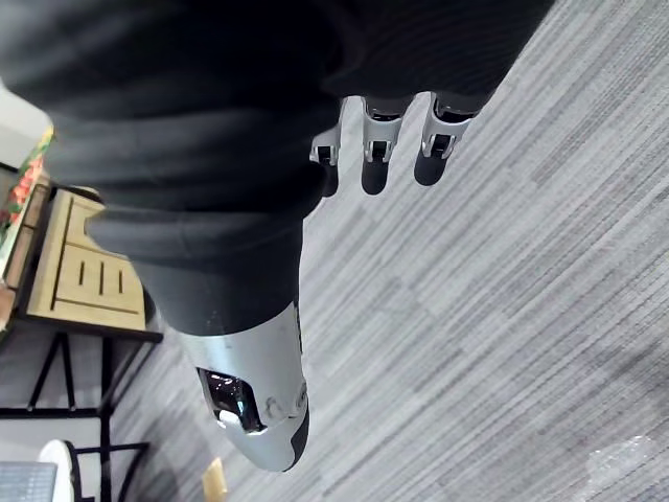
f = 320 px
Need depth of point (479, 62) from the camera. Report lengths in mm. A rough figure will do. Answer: 71 millimeters
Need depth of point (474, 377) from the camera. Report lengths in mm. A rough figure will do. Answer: 581 millimeters
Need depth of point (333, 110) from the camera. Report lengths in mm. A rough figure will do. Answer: 60 millimeters
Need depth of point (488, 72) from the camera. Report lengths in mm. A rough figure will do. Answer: 77 millimeters
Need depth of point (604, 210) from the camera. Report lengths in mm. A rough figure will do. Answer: 522 millimeters
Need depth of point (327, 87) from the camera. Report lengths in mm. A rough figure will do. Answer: 58 millimeters
